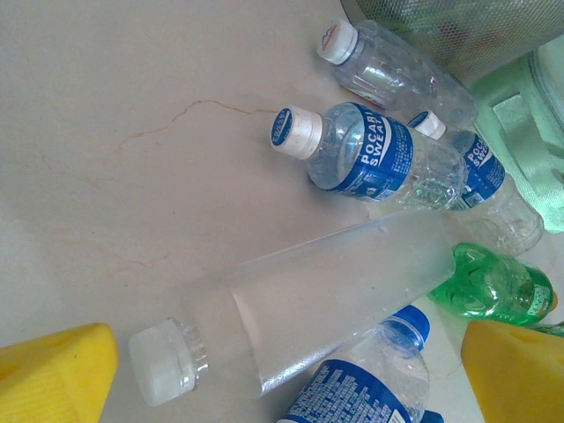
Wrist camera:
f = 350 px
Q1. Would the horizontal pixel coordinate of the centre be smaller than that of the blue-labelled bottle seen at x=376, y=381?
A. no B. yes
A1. B

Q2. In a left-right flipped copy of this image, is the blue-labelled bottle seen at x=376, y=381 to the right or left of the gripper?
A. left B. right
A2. A

